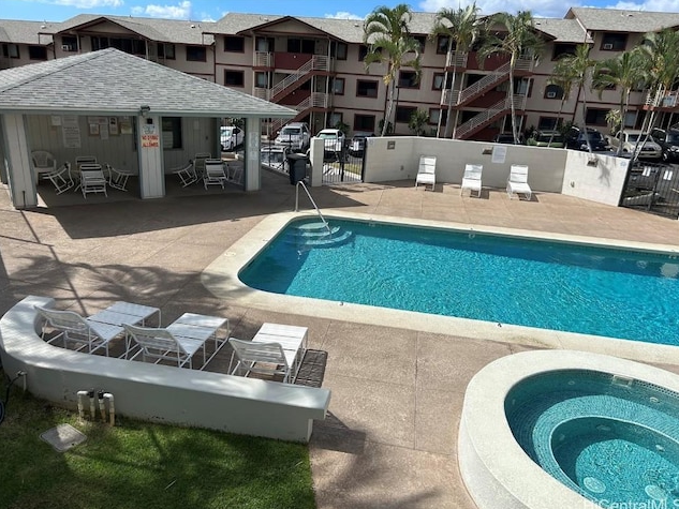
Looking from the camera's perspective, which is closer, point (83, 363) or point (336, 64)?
point (83, 363)

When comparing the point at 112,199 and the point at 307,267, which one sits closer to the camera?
the point at 307,267

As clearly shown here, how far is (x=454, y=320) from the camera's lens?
8.10 meters

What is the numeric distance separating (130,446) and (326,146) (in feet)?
68.8

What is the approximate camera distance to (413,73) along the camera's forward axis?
35.0 m

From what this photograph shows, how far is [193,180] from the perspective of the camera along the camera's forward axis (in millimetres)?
17388

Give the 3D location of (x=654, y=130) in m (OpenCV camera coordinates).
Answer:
(20.66, -8.15, 31.37)

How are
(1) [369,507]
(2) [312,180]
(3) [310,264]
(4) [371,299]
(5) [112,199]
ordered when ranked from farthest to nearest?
1. (2) [312,180]
2. (5) [112,199]
3. (3) [310,264]
4. (4) [371,299]
5. (1) [369,507]

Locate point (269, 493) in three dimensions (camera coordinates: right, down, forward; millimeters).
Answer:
(-644, 2212, 4423)

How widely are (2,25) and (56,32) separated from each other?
38.3 ft

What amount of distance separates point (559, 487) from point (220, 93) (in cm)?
1488

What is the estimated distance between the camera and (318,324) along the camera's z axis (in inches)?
304

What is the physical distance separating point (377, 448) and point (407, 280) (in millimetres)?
5976

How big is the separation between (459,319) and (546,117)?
104ft

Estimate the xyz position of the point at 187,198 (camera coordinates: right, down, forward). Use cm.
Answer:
(-486, -178, 1529)

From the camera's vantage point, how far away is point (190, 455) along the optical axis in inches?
191

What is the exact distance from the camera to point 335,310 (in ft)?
27.1

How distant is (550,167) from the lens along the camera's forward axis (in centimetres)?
1943

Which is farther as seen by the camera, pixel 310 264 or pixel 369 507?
pixel 310 264

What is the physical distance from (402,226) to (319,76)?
24860 millimetres

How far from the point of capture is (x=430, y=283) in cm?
1072

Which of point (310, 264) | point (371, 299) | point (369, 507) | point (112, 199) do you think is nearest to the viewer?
point (369, 507)

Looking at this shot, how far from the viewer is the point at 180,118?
18.0 meters
